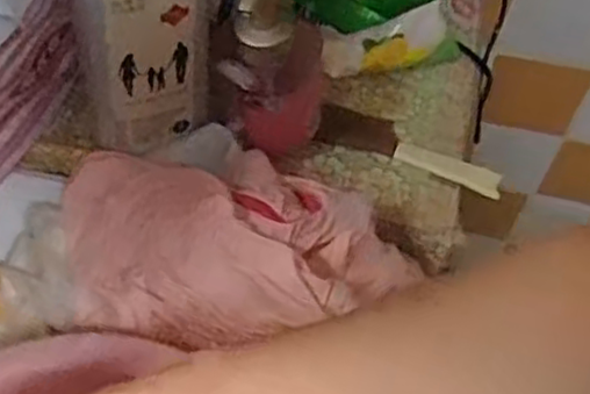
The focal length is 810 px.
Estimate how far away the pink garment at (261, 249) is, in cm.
57.8
